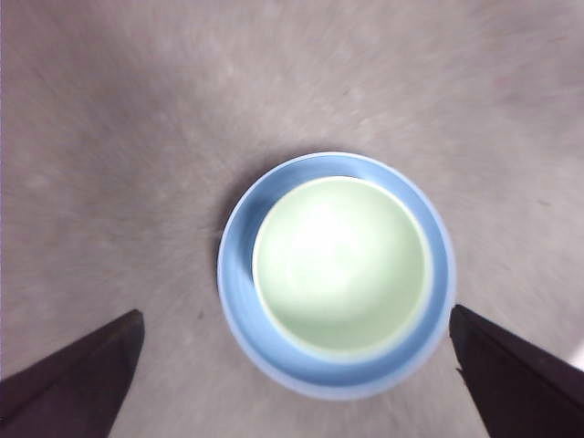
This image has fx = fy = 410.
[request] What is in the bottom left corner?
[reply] a dark gripper finger
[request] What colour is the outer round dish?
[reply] Blue
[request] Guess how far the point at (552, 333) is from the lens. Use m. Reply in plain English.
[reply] The photo places the point at (552, 333) at a depth of 0.394 m.
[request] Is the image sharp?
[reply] No, the image looks soft and slightly blurry.
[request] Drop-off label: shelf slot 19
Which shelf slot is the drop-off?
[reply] slot 19
